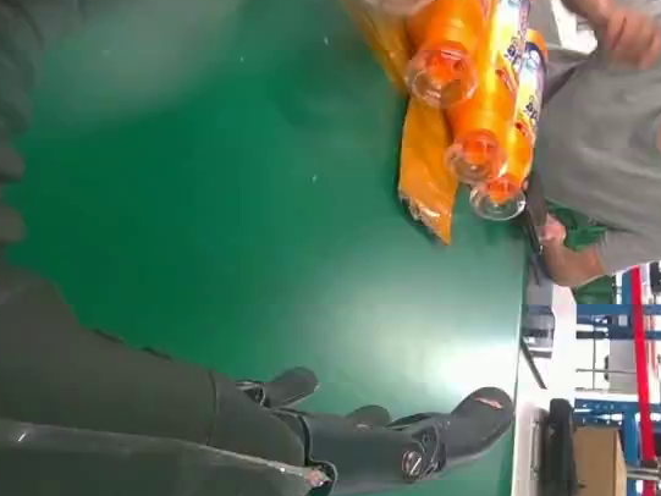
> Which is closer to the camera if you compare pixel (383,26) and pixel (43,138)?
pixel (43,138)
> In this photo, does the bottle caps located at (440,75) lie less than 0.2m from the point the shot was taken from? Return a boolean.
False
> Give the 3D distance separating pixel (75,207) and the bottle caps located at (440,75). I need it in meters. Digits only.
0.347
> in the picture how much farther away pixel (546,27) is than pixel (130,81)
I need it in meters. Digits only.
1.082
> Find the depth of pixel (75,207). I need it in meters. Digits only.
0.222
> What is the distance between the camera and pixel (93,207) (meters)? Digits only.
0.228
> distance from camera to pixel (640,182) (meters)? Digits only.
0.817
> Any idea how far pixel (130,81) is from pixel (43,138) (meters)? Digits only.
0.052
